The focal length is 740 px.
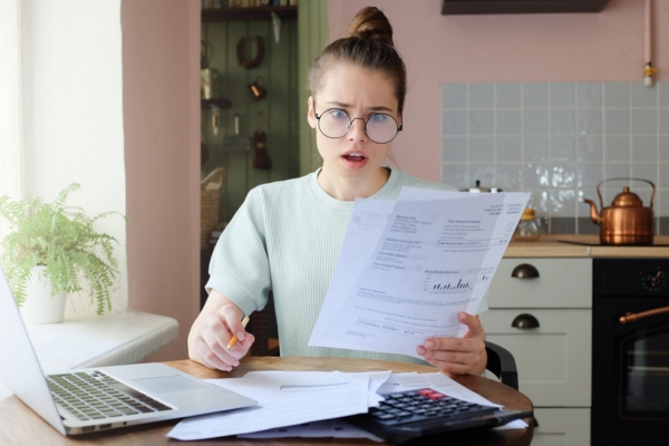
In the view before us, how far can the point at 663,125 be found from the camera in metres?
3.21

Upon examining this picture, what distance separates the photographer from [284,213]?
152cm

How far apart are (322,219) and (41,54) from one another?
3.02 feet

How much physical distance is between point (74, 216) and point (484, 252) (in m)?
1.26

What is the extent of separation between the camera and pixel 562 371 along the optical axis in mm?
2676

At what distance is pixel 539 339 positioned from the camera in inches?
106

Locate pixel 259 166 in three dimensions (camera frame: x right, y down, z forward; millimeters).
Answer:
(-487, -364, 4777)

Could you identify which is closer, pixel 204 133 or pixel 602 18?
pixel 602 18

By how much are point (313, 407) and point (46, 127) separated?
137 cm

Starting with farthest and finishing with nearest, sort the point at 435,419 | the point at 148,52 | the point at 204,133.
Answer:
the point at 204,133 > the point at 148,52 > the point at 435,419

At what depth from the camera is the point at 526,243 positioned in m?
2.82

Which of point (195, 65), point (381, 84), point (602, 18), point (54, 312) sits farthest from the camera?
point (602, 18)

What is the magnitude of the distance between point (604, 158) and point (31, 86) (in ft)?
7.74

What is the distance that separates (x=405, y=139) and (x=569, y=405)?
130 centimetres

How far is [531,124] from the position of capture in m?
3.25

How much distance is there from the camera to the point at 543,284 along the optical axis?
2.67m

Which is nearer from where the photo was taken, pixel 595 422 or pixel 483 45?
pixel 595 422

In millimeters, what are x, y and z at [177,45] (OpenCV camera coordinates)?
(-501, -569, 2361)

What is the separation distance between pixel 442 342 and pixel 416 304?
0.37 feet

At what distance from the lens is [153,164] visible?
2.10m

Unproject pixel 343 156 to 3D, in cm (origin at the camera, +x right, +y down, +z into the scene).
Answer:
(2, -12, 136)

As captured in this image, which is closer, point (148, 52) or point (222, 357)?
point (222, 357)

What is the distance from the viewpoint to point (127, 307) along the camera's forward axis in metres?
1.93
